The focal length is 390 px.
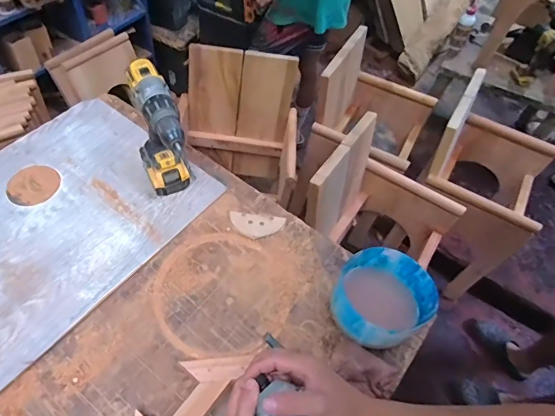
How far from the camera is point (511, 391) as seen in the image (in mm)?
1660

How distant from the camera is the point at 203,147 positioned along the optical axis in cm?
169.9

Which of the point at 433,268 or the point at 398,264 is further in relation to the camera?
the point at 433,268

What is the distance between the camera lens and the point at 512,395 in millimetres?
1649

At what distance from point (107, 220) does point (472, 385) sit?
1.554 m

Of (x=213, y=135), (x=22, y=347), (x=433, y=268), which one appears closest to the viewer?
(x=22, y=347)

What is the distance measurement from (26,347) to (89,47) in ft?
5.456

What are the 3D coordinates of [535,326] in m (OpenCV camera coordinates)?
(1.242, 0.582, 2.029)

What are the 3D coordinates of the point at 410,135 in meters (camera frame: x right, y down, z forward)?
(0.620, -0.339, 1.933)

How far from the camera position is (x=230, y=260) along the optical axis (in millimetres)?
797

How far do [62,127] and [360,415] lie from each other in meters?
0.939

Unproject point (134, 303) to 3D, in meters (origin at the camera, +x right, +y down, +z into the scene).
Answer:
(-0.277, 0.184, 0.711)

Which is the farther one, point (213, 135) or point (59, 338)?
point (213, 135)

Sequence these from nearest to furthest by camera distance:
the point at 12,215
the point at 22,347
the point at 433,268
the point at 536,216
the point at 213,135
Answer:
1. the point at 22,347
2. the point at 12,215
3. the point at 213,135
4. the point at 433,268
5. the point at 536,216

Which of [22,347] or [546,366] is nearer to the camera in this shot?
[22,347]

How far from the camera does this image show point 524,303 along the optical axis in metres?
2.056

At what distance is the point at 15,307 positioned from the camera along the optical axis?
2.200 feet

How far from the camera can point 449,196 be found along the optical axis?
1.490 meters

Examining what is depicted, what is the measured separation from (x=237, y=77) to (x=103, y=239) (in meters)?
0.958

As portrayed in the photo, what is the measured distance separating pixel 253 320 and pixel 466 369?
1375 mm

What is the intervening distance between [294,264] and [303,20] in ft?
3.969

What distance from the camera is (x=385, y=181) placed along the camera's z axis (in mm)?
1506

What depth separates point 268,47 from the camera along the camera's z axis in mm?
1822
